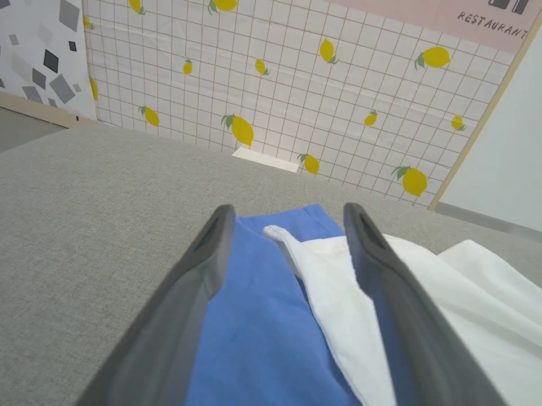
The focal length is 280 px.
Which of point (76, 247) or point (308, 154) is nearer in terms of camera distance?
point (76, 247)

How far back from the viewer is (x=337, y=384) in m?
0.17

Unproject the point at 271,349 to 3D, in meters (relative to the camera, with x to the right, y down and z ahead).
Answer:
(0.001, 0.093, 0.177)

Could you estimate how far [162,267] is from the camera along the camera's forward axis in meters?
0.23

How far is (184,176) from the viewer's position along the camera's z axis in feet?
1.16

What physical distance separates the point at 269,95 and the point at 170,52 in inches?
13.67

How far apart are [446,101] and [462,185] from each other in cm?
45.3

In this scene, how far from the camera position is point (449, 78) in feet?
2.38

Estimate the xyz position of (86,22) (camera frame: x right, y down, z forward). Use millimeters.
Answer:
(-611, -598, 881)

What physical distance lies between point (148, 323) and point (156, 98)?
106.0 centimetres

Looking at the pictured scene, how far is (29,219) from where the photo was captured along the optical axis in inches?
9.98

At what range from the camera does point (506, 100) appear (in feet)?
2.85

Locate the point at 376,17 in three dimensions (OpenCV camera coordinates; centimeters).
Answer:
(28.0, -49.2, 69.6)

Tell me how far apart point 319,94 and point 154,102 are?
58.4cm

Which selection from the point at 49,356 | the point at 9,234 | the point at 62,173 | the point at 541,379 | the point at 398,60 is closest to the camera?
the point at 49,356

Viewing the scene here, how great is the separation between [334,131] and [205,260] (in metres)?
0.86

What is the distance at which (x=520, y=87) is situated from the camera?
0.84m

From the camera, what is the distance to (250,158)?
94.3 centimetres

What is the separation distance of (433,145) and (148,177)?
2.699 feet

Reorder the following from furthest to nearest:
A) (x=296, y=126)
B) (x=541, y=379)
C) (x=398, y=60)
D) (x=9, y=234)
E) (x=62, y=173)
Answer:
(x=296, y=126)
(x=398, y=60)
(x=62, y=173)
(x=9, y=234)
(x=541, y=379)

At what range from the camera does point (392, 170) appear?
896mm

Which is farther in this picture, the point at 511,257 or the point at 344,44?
the point at 344,44

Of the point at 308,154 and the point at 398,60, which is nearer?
the point at 398,60
